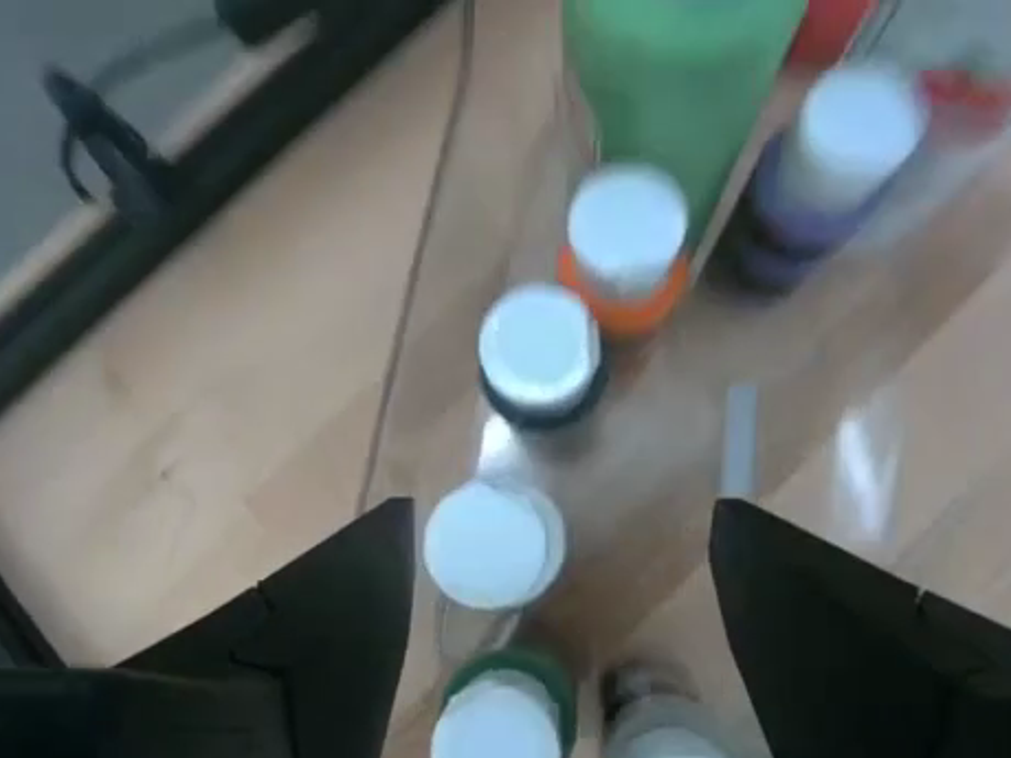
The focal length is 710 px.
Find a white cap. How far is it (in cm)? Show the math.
Location: (493, 541)
Edges: (486, 610), (502, 484)
Size in the image = √((502 - 486)² + (610 - 484)²) = 127 px
Real size ≈ 2.7 cm
Depth = focal length × real size / size in the image = 710 × 2.7 / 127 = 15.1 cm
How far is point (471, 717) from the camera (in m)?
0.14
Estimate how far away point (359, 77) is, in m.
0.29
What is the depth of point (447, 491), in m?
0.26
